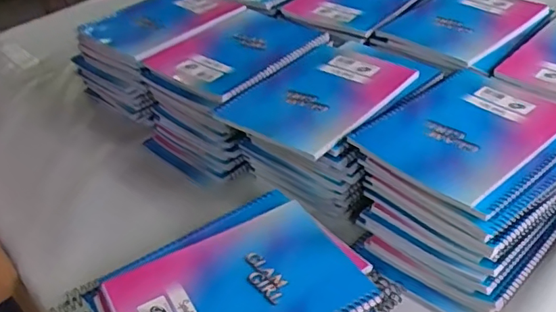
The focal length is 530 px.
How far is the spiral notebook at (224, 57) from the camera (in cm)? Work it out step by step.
Endpoints: (143, 77), (328, 39)
Real size ≈ 24.8 cm
Size in pixels = √((328 − 143)² + (77 − 39)²) = 189 px
Distance from the camera = focal length × real size ÷ size in pixels = 530 × 24.8 ÷ 189 = 69.5 cm
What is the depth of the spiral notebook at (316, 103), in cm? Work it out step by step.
Endpoints: (214, 114), (418, 73)
Real size ≈ 23.9 cm
Size in pixels = √((418 − 214)² + (114 − 73)²) = 208 px
Distance from the camera = focal length × real size ÷ size in pixels = 530 × 23.9 ÷ 208 = 60.9 cm
